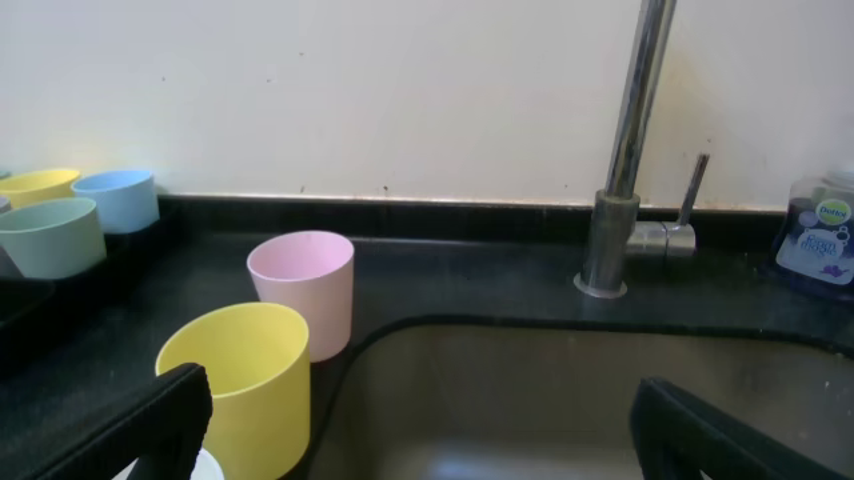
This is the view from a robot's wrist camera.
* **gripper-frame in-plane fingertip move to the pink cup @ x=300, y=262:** Left by 10.1 cm; down by 10.1 cm
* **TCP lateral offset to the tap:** Right by 16.6 cm
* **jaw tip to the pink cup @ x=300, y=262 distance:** 26.3 cm
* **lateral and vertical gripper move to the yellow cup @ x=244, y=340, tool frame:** Left by 11.1 cm; down by 10.2 cm
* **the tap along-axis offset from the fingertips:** 26.6 cm
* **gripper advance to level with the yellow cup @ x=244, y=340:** 12.9 cm
